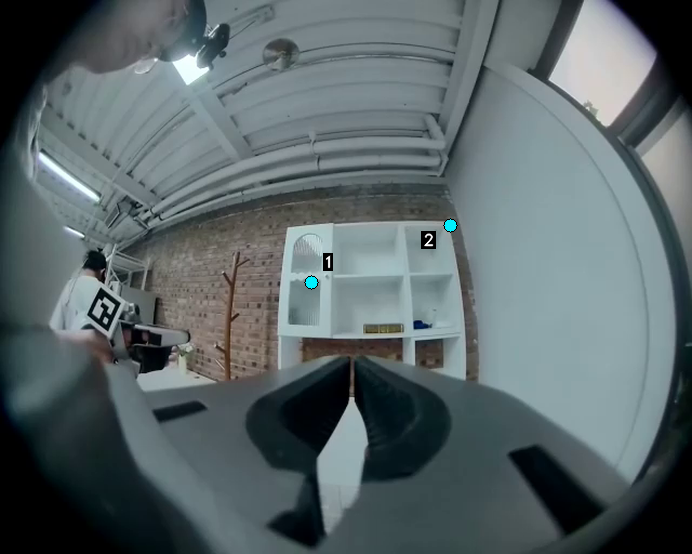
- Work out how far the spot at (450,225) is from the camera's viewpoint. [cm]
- 121.1 centimetres
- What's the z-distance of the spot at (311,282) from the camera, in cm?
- 86.5 centimetres
